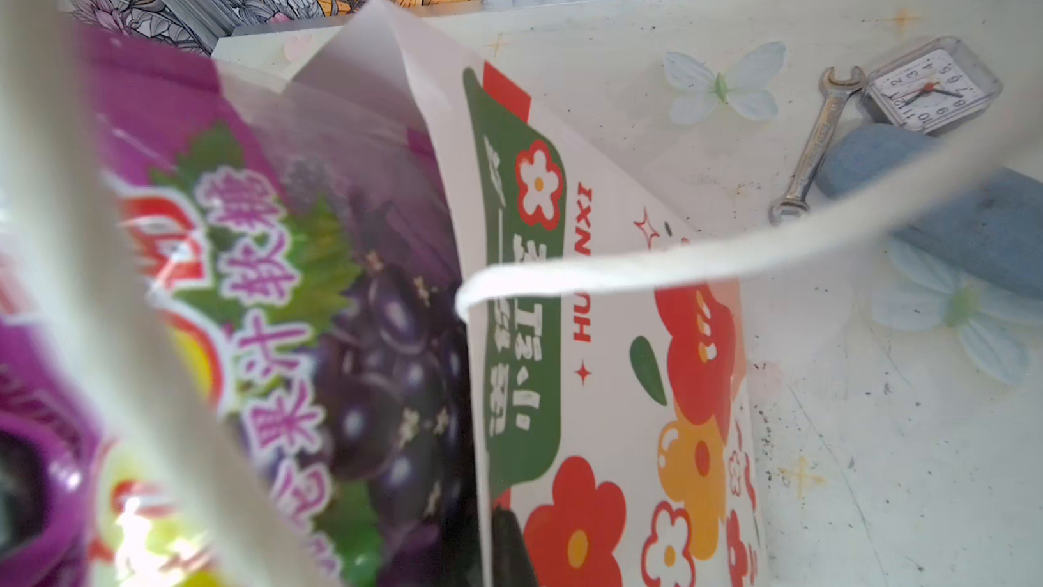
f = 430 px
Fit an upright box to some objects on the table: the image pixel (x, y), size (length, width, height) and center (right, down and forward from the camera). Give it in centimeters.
1. square clock: [938, 84]; [6.7, 5.7, 3.2]; [30.3, -14.2, 35.2] cm

